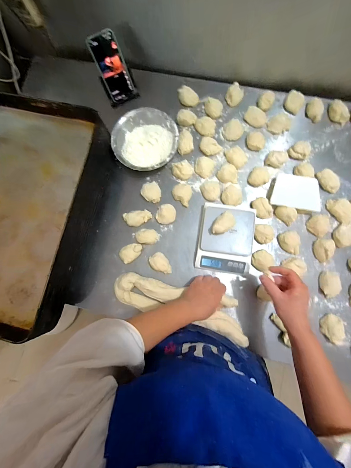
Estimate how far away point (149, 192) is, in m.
0.621
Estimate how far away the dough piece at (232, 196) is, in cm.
61.4
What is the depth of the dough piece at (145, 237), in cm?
61.2
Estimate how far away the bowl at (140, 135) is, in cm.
64.4
